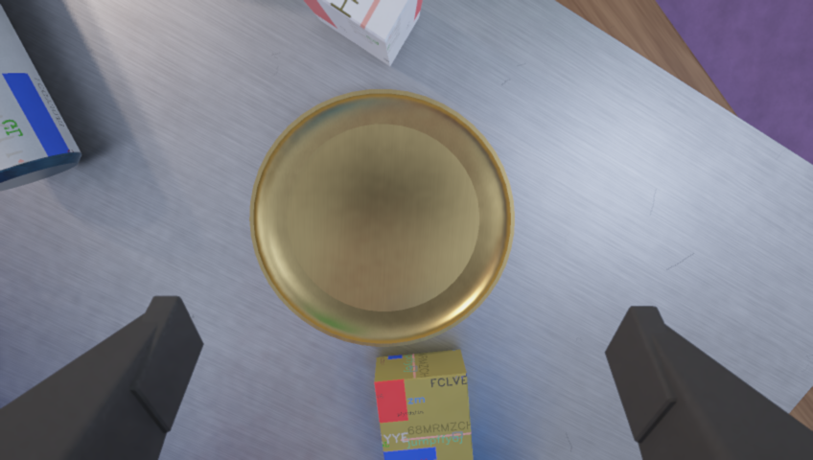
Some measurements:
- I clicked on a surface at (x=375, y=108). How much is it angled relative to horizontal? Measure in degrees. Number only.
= 23
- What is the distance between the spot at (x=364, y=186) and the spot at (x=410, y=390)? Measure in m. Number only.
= 0.128
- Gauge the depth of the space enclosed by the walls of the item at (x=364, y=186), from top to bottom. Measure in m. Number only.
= 0.011
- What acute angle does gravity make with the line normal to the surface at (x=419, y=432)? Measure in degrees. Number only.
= 0
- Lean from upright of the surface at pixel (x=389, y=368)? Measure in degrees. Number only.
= 0
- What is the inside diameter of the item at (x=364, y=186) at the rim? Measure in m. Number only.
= 0.153
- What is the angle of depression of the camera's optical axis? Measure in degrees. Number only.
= 76
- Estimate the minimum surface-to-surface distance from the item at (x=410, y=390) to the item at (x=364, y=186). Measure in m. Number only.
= 0.013
